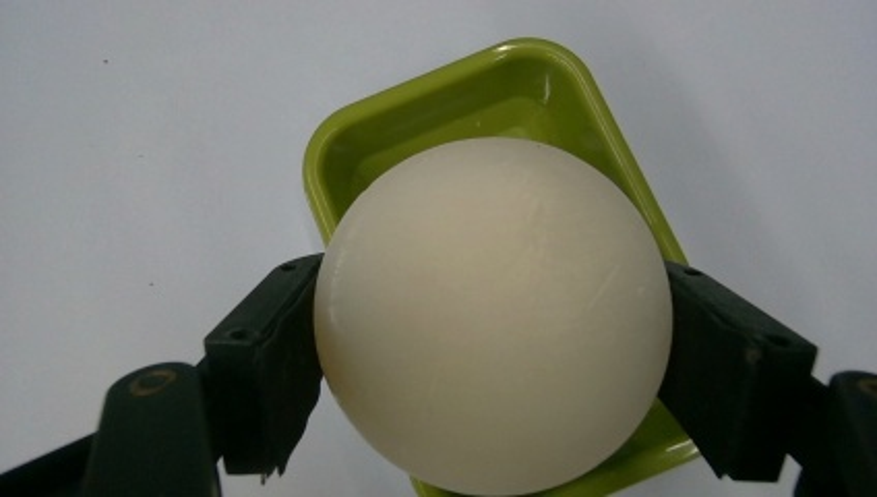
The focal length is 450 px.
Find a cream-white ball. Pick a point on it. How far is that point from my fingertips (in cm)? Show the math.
Where the fingertips would meet: pixel (473, 282), depth ≈ 11.2 cm
Cream-white ball: pixel (491, 305), depth ≈ 7.4 cm
Ahead = object depth − fingertip depth = 7.4 − 11.2 = -3.8 cm
Right of the fingertips ≈ 0.0 cm
Down from the fingertips ≈ 0.1 cm
Total distance = √(ahead² + right² + down²) = √((-3.8)² + 0.0² + 0.1²) = 3.8 cm
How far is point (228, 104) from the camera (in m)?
0.175
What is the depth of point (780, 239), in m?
0.153
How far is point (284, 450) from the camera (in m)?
0.071
